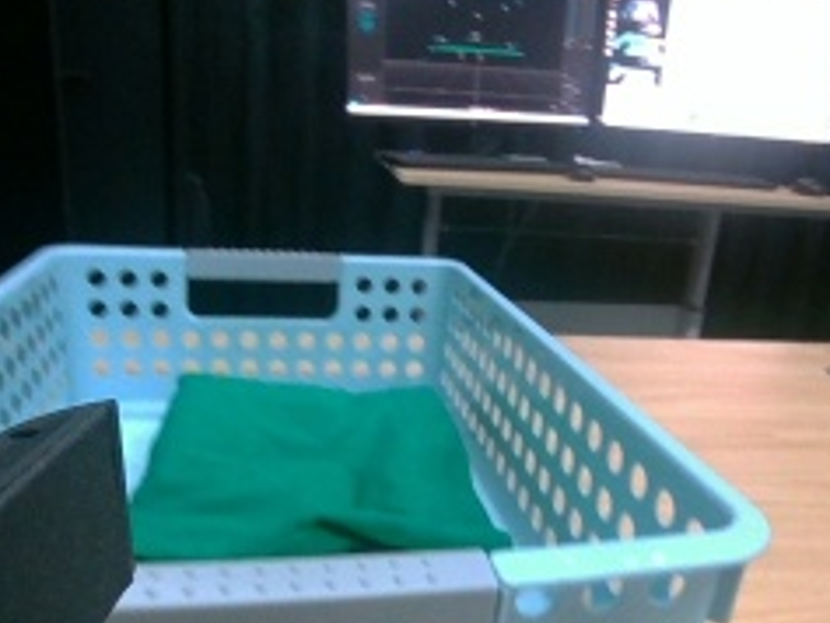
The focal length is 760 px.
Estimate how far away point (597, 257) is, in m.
2.23
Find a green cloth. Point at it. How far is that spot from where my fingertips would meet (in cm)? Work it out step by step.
Where the fingertips would meet: pixel (485, 419), depth ≈ 11.4 cm
Green cloth: pixel (292, 467), depth ≈ 30.8 cm
Ahead = object depth - fingertip depth = 30.8 - 11.4 = 19.4 cm
Right of the fingertips ≈ -6.1 cm
Down from the fingertips ≈ 3.2 cm
Total distance = √(ahead² + right² + down²) = √(19.4² + (-6.1)² + 3.2²) = 20.6 cm
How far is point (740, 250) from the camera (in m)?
2.37
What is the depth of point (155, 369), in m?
0.40
